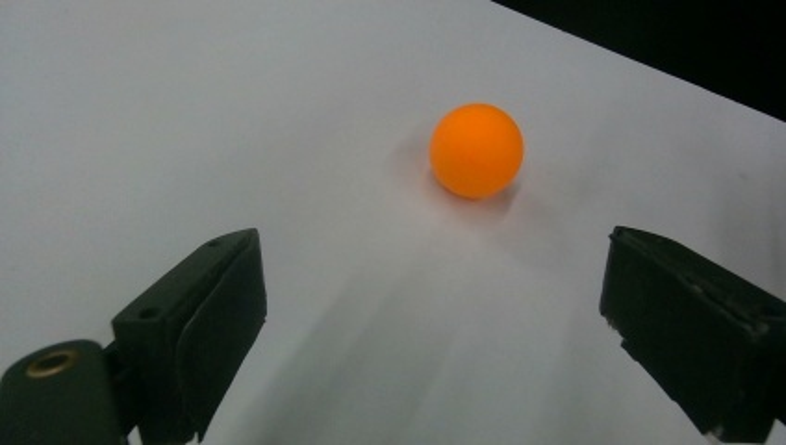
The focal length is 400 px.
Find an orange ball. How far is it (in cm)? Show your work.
Location: (475, 139)
Edges: (477, 104), (477, 197)
Span in the image = 197 - 104 = 93 px
Actual span ≈ 3.8 cm
Depth = focal length × actual span / span in the image = 400 × 3.8 / 93 = 16.3 cm
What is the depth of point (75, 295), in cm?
13.0
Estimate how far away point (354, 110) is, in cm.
21.0
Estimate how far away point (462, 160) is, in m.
0.162
